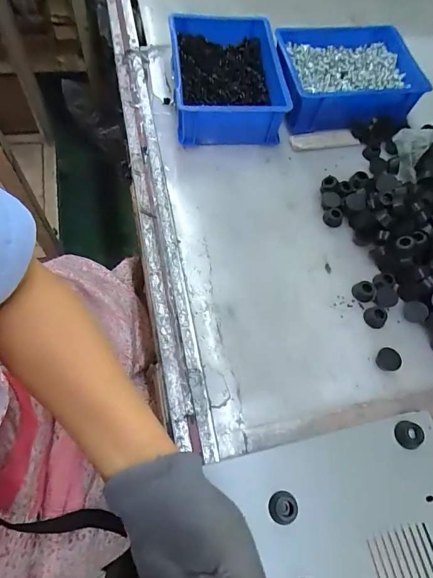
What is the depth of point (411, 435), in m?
0.343
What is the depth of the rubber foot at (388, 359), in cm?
39.6
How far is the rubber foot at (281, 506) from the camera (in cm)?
31.5
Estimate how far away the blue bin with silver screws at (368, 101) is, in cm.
56.5
